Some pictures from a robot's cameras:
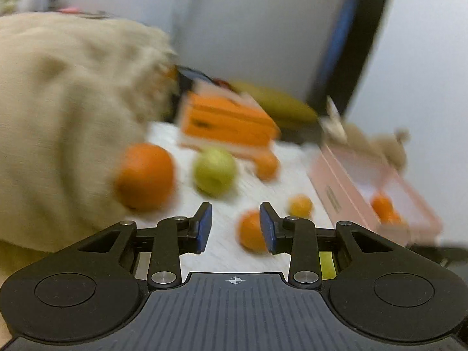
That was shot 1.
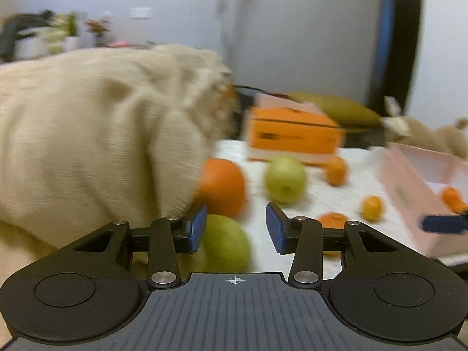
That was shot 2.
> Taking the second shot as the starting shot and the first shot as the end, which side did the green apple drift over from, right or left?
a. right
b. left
a
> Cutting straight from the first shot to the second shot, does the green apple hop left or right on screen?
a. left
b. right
b
